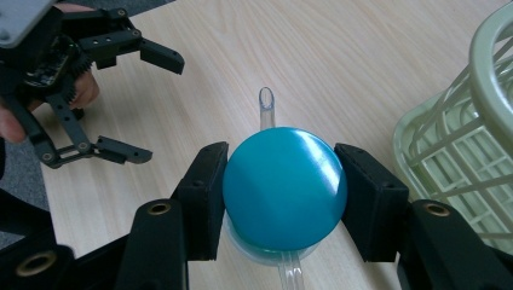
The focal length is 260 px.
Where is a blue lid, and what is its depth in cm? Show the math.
Position in the image: (283, 183)
Edges: (223, 189), (346, 189)
Size in pixels = 346 - 223 = 123 px
Physical size ≈ 3.8 cm
Depth = focal length * physical size / size in pixels = 260 * 3.8 / 123 = 8.0 cm
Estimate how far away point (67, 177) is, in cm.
25.9
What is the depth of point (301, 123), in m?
0.28
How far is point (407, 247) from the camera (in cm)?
6.7
